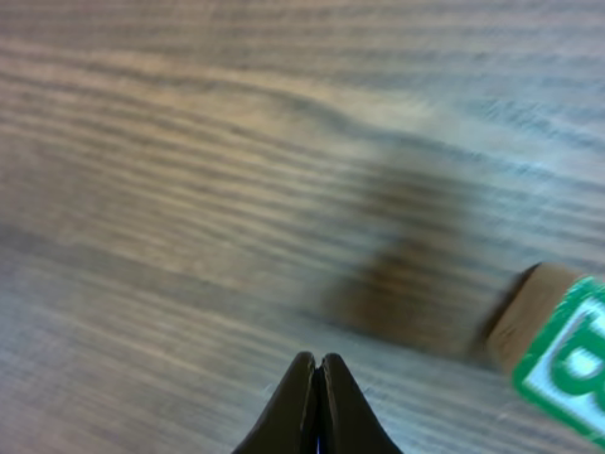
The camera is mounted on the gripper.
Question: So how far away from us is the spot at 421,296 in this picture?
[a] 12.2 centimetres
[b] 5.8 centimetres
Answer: a

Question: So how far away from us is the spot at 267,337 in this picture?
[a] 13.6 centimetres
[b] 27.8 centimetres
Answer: a

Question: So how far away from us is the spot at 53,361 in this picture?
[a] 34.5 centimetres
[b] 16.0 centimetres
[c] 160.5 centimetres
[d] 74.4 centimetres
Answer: b

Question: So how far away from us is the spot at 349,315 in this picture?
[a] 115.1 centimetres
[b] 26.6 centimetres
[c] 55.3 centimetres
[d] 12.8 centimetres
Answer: d

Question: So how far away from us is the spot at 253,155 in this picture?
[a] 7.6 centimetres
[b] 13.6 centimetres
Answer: b

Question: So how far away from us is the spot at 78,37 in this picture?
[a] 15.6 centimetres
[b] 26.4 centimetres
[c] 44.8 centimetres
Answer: a

